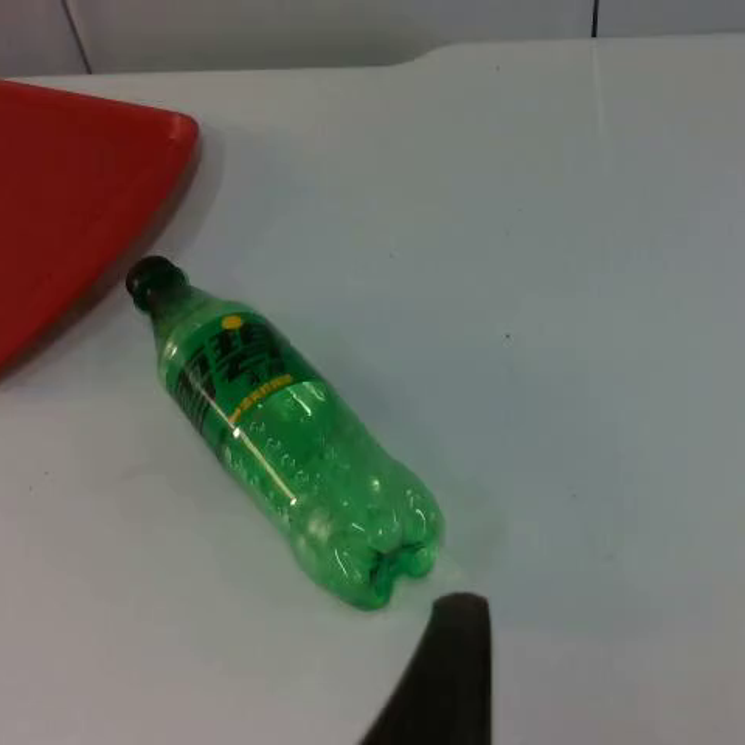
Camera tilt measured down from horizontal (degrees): 48
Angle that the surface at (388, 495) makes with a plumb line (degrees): 73
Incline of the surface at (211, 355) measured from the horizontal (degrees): 16
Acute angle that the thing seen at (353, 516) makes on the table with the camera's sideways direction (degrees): 52
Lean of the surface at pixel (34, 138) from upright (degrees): 88
